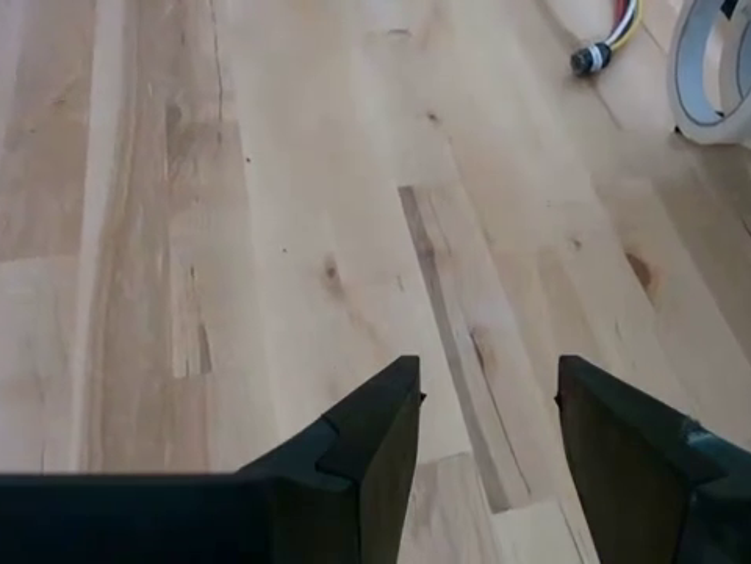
sideways and vertical correction to aim the gripper at the white tape roll at pixel (x=743, y=126), in inches?
Correction is 6.3 in to the right and 1.6 in up.
tcp to the white tape roll at pixel (x=743, y=126) along the approach axis, how far
I need it in inches.
The white tape roll at pixel (x=743, y=126): 7.9 in.
